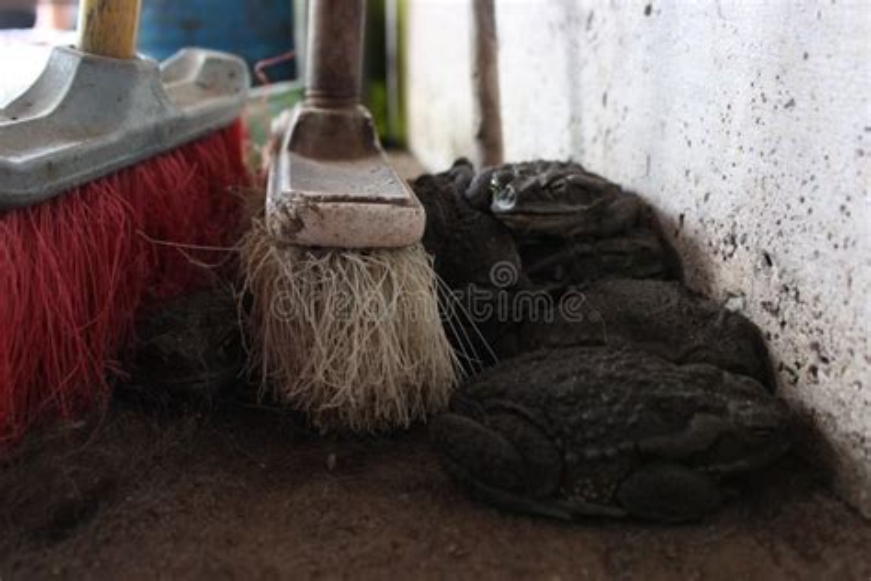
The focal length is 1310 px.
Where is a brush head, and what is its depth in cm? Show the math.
Location: (348, 333)
Edges: (243, 262), (447, 401)
Span in pixels = √((447 - 243)² + (401 - 262)²) = 247 px
Physical span ≈ 8.5 cm
Distance from the camera = focal length × physical span / span in pixels = 1310 × 8.5 / 247 = 45.1 cm
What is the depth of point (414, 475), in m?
0.43
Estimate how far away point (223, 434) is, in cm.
45.2
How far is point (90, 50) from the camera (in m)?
0.50
